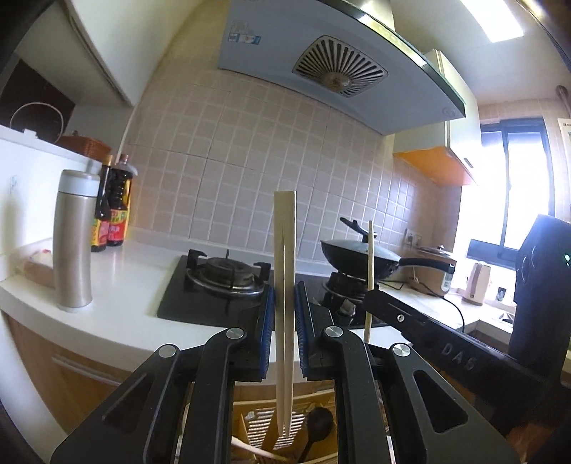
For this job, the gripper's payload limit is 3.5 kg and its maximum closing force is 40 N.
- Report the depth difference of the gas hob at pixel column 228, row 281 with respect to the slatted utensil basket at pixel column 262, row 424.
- 35.0 cm
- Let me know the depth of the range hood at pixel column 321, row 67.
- 61.7 cm
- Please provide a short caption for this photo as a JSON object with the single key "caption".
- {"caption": "A robotic gripper in a kitchen with a tiled wall, near a white counter"}
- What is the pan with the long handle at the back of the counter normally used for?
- It is normally used for cooking or frying food over heat.
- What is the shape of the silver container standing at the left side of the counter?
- It is a tall, upright cylinder.
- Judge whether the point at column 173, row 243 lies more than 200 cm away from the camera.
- no
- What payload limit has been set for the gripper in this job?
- The payload limit set for the gripper is 3.5 kg.
